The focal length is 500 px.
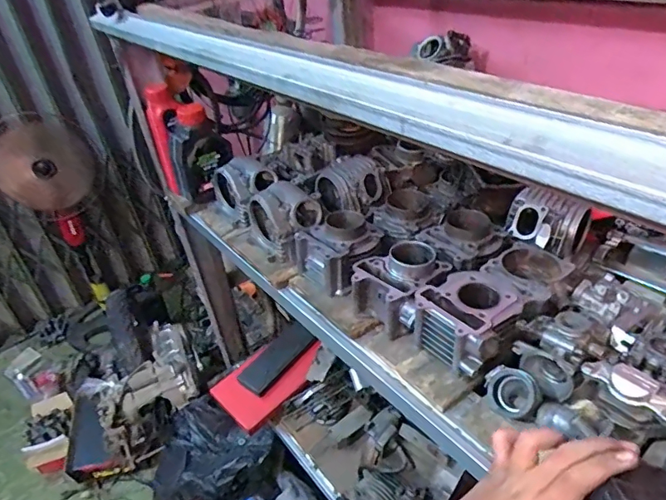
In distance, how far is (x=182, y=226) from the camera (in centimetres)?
112.2

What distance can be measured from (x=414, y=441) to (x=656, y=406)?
0.513m

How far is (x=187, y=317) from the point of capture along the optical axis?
7.560 ft

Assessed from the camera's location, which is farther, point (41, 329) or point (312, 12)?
point (41, 329)

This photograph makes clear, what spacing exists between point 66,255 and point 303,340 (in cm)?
143.6

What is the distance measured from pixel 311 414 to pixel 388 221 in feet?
2.041

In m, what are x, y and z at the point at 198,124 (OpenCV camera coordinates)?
(-0.255, -0.238, 0.942)

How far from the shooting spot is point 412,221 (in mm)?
799

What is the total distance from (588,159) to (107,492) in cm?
185.0

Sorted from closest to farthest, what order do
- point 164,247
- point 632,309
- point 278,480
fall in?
point 632,309 < point 278,480 < point 164,247

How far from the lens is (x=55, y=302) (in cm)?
246.3

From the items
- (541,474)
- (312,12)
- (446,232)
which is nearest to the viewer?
(541,474)

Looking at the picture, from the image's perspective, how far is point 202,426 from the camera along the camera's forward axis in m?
1.493

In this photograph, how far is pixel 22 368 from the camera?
2104 mm

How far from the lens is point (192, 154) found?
3.196 ft

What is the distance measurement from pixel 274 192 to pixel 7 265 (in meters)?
1.929

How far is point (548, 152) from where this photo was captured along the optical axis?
0.297m

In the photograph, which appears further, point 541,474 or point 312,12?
point 312,12

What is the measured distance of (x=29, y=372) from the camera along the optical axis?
2102mm

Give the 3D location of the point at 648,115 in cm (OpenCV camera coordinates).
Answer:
(18.0, -7.7, 28.3)

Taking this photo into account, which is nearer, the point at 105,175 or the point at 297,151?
the point at 297,151

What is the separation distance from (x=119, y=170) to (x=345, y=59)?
1883 millimetres

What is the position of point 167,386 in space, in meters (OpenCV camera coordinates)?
(-0.537, 0.443, 1.615)
